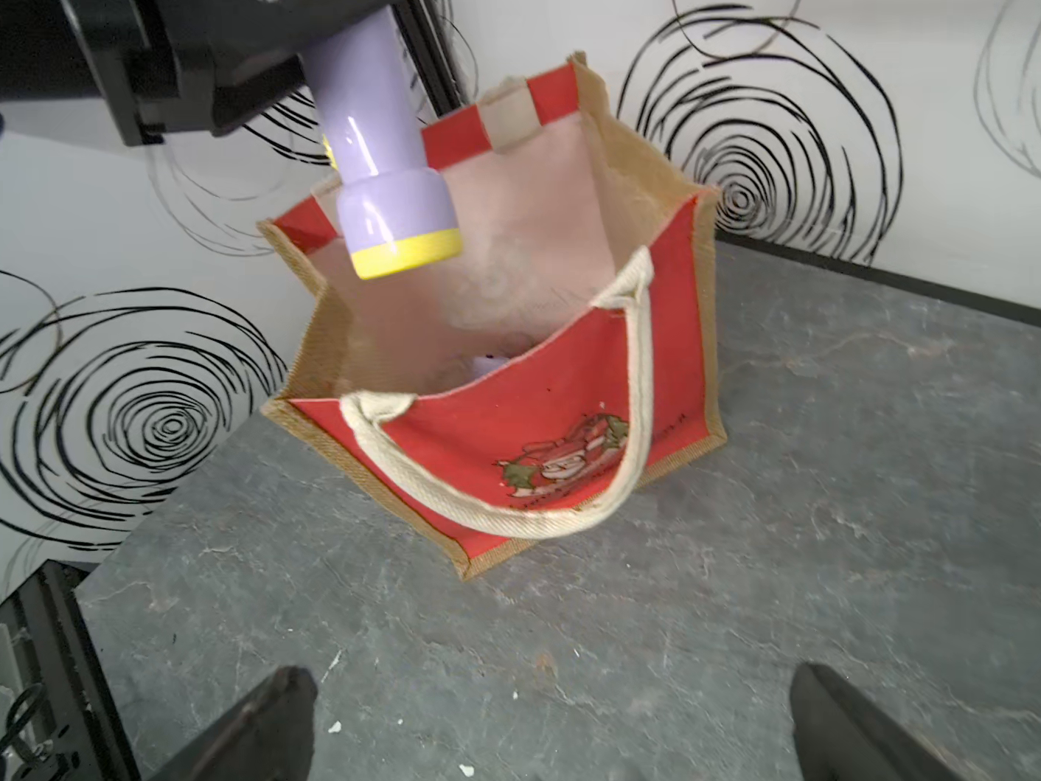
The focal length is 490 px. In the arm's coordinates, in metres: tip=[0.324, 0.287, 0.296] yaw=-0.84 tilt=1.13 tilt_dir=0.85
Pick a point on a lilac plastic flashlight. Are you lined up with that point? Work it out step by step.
Lilac plastic flashlight: pixel (394, 200)
Going straight down, the gripper lands at: (665, 779)
Error right in the picture ≈ -0.063 m
Error up in the picture ≈ 0.161 m
Picture right, in the arm's axes = (cos(yaw), sin(yaw)) = (cos(-0.84), sin(-0.84)) = (0.667, -0.745)
Picture up, in the arm's axes = (-sin(yaw), cos(yaw)) = (0.745, 0.667)
Move = error right × picture right + error up × picture up = -0.063 × (0.667, -0.745) + 0.161 × (0.745, 0.667) = (0.078, 0.154) m
Goal = tip + move = (0.324, 0.287) + (0.078, 0.154) = (0.402, 0.441) m
Length of the move = √(0.078² + 0.154²) = 0.173 m
Lined up (within 0.02 m)? 0.173 ≥ 0.02, so no
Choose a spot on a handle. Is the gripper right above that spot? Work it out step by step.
Handle: pixel (370, 408)
Going straight down, the gripper lands at: (665, 779)
Error right in the picture ≈ -0.101 m
Error up in the picture ≈ 0.119 m
Picture right, in the arm's axes = (cos(yaw), sin(yaw)) = (cos(-0.84), sin(-0.84)) = (0.667, -0.745)
Picture up, in the arm's axes = (-sin(yaw), cos(yaw)) = (0.745, 0.667)
Move = error right × picture right + error up × picture up = -0.101 × (0.667, -0.745) + 0.119 × (0.745, 0.667) = (0.021, 0.155) m
Goal = tip + move = (0.324, 0.287) + (0.021, 0.155) = (0.345, 0.442) m
Length of the move = √(0.021² + 0.155²) = 0.156 m
Lined up (within 0.02 m)? 0.156 ≥ 0.02, so no
